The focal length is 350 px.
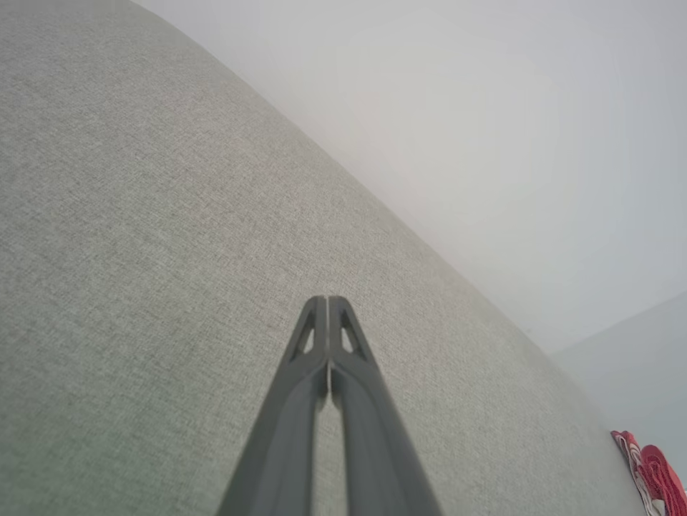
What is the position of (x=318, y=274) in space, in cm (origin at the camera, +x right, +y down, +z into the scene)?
(-1.8, 1.2, 25.3)

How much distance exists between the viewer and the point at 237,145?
0.936 ft

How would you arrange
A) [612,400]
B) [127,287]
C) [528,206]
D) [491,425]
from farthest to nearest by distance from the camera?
1. [612,400]
2. [528,206]
3. [491,425]
4. [127,287]

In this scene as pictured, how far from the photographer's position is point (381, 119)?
551mm

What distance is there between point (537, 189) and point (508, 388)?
0.401 m

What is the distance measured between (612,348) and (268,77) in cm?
93.9

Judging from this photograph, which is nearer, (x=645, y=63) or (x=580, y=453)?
(x=580, y=453)

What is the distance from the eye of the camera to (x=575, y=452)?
1.155 feet

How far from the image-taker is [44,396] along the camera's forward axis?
126 millimetres

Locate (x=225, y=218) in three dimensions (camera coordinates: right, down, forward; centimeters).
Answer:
(-7.6, -2.5, 22.5)

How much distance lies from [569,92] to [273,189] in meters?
0.487

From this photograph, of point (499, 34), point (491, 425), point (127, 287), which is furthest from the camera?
point (499, 34)

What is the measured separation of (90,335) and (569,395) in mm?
497

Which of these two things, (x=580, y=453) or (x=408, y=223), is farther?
(x=408, y=223)

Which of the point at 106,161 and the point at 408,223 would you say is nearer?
the point at 106,161

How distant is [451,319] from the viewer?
342mm

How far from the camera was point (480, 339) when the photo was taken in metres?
0.354

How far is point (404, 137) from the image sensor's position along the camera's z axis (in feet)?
1.854

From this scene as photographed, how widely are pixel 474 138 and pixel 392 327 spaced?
41.4cm

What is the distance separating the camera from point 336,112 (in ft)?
1.802

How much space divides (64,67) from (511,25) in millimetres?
514

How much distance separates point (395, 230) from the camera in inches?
15.13

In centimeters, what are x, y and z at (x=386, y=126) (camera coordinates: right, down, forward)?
(6.7, -20.9, 55.7)
